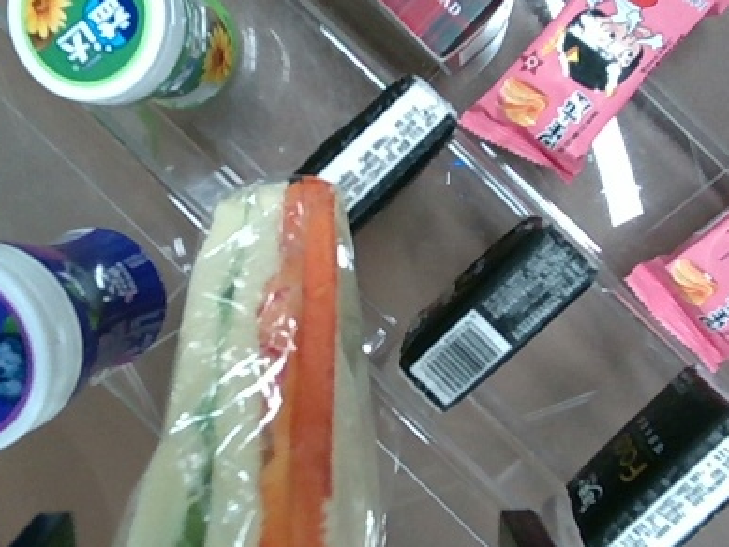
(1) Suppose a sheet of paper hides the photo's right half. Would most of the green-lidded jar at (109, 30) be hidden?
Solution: no
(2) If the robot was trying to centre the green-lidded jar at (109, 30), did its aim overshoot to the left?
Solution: no
